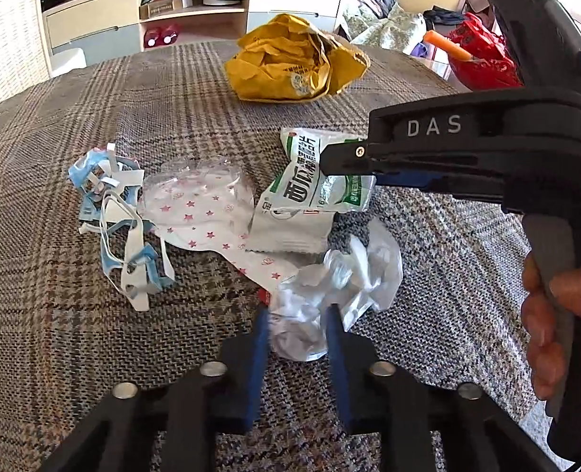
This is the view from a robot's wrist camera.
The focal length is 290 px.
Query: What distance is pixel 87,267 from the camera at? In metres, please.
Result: 0.133 metres
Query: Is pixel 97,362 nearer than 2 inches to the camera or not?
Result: Nope
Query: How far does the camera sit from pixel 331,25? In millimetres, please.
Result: 1211 millimetres
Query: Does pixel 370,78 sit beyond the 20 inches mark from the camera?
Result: Nope
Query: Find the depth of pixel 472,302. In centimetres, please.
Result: 15.0 centimetres
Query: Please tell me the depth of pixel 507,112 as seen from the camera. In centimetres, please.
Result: 6.4 centimetres
